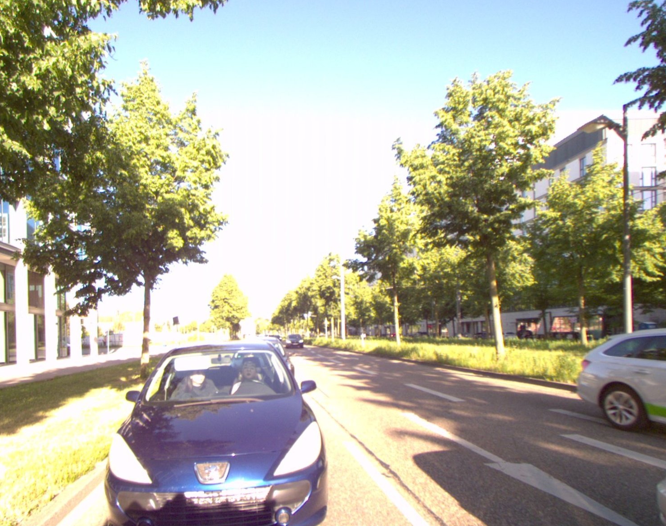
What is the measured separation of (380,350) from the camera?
24.3 metres

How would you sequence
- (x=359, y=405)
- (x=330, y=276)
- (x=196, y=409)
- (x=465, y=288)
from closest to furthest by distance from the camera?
(x=196, y=409) → (x=359, y=405) → (x=465, y=288) → (x=330, y=276)

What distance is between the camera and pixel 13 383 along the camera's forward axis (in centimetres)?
1322

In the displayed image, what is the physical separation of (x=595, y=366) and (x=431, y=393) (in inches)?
174

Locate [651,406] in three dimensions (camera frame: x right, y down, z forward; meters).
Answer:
(4.03, 1.93, 5.99)

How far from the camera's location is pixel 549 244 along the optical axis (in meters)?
29.5

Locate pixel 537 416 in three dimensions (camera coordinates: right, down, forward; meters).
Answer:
(3.71, 2.90, 8.14)

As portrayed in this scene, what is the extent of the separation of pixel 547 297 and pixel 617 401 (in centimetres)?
4535

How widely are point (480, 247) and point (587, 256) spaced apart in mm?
14519

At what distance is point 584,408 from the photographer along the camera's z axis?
702 centimetres

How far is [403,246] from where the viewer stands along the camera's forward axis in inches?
1028

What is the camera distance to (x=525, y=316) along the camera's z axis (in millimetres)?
74403

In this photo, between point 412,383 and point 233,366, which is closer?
point 233,366

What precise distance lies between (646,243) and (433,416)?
79.1ft

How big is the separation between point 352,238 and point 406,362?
8.54 metres

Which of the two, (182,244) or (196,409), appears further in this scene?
(182,244)

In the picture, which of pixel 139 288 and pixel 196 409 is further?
pixel 139 288

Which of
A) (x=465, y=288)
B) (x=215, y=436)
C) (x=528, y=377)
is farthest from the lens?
(x=465, y=288)

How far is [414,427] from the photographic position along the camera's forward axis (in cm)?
708

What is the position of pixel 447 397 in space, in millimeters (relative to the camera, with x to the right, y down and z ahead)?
(2681, 3283, 10232)

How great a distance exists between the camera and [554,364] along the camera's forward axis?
7.85 metres

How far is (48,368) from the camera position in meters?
19.7

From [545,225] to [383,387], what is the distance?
20.9 metres
